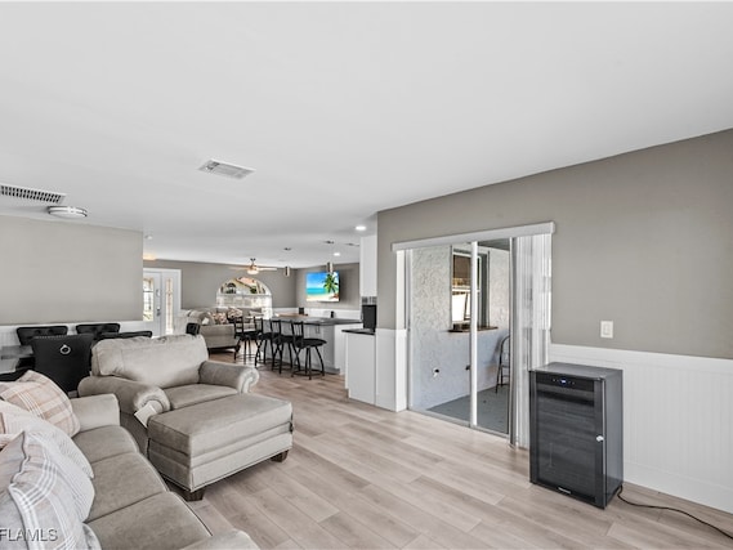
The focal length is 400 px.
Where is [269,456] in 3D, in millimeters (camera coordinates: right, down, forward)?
(-742, 1406, 3085)

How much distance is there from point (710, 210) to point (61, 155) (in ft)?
15.1

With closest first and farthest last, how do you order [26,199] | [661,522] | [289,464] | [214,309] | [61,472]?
[61,472], [661,522], [289,464], [26,199], [214,309]

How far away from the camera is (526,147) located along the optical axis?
2.80 m

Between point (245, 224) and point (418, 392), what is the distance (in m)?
3.44

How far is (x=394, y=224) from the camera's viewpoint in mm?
4717

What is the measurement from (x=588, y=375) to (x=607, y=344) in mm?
496

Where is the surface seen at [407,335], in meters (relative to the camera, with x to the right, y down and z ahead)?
(0.50, 0.72, 4.67)

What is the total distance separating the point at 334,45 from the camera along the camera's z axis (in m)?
1.68

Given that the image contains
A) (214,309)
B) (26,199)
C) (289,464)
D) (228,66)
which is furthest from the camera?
(214,309)

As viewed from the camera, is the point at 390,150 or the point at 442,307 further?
the point at 442,307

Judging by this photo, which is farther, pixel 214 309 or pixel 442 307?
pixel 214 309

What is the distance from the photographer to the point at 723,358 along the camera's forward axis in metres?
2.46

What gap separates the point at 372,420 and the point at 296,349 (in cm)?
296

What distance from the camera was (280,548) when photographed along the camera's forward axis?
2.16 metres

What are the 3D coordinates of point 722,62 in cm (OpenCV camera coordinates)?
(163, -97, 175)

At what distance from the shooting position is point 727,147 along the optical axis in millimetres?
2471

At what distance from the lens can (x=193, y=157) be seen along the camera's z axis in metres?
3.06

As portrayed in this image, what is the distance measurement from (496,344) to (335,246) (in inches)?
194

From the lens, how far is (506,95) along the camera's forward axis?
6.83 feet

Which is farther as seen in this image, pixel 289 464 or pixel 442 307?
pixel 442 307

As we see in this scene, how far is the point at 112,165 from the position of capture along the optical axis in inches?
129

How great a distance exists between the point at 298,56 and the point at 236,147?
1262 millimetres
